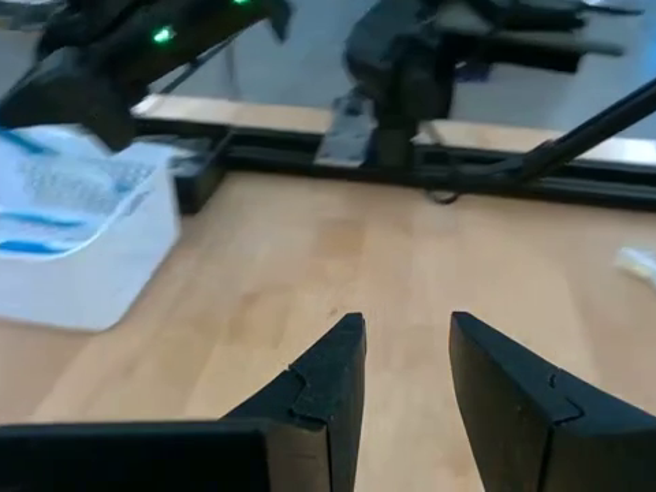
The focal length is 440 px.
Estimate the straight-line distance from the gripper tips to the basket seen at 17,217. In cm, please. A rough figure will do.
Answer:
I estimate 42 cm.
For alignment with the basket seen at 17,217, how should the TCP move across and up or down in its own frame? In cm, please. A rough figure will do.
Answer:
Shift 31 cm left and 5 cm down.
